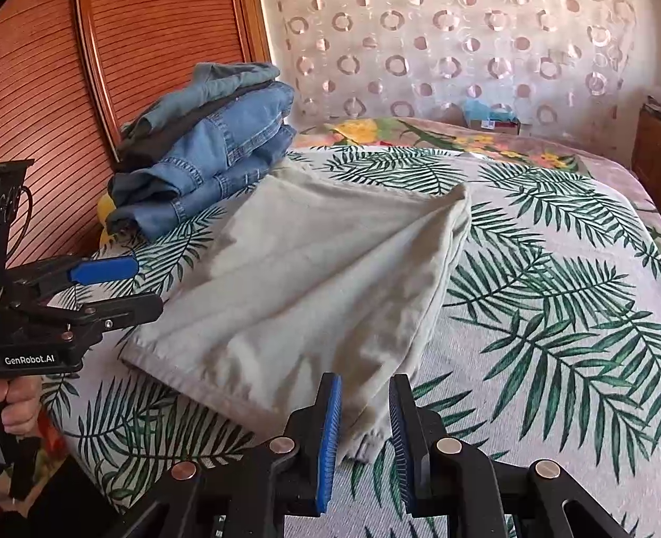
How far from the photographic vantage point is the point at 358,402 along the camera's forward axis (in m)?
0.150

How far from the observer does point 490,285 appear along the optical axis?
0.692 ft

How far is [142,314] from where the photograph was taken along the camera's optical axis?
0.575ft

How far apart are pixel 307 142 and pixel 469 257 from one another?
1124 millimetres

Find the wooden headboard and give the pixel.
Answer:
[25, 75]

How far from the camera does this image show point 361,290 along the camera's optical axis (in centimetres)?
20.9

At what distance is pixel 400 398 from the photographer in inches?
3.73

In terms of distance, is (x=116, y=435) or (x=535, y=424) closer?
(x=535, y=424)

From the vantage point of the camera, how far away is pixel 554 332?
16.9cm

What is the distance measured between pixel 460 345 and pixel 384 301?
53 millimetres

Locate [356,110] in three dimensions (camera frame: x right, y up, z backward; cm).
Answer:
(15.4, 108.8, -205.5)

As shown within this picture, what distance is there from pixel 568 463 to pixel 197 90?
0.458 meters

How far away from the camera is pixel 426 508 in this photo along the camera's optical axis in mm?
58

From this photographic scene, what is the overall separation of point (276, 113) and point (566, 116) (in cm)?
186.8

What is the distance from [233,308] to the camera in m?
0.218

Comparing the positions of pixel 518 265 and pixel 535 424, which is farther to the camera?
pixel 518 265

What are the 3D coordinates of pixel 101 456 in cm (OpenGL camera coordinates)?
(-15.8, -11.6, -15.1)

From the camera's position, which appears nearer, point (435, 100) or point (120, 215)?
point (120, 215)
